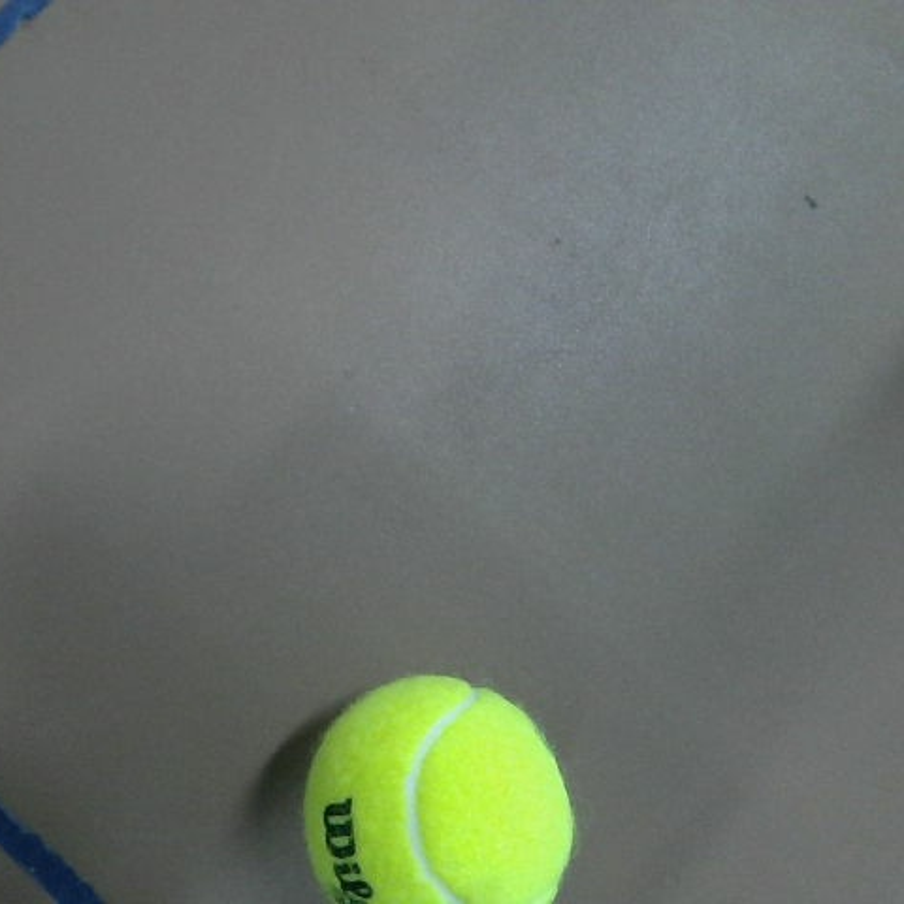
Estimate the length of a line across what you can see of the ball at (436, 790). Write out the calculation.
Physical size ≈ 6.5 cm
Opposite edges: (306, 790), (565, 790)
Size in the image = 565 - 306 = 259 px
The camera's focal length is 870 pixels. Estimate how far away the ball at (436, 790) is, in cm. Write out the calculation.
Distance from the camera = focal length · physical size / size in the image = 870 · 6.5 / 259 = 21.8 cm
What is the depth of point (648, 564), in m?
0.272
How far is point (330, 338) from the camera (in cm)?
27.3
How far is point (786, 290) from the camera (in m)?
0.283
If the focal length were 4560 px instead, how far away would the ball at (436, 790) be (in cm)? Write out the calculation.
Distance from the camera = focal length · physical size / size in the image = 4560 · 6.5 / 259 = 114.4 cm
